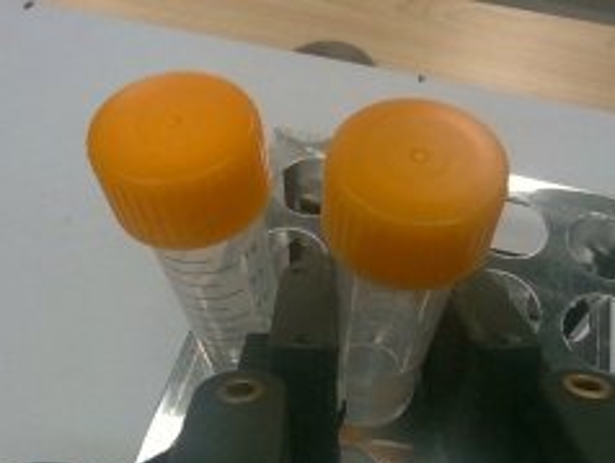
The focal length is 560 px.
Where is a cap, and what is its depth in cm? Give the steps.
Position in the image: (174, 143)
Opposite edges: (96, 173), (265, 148)
Apparent size = sqrt((265 - 96)^2 + (173 - 148)^2) = 171 px
Physical size ≈ 2.0 cm
Depth = focal length * physical size / apparent size = 560 * 2.0 / 171 = 6.5 cm
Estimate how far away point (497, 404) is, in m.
0.077
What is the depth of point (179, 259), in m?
0.075
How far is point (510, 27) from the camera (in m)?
0.322
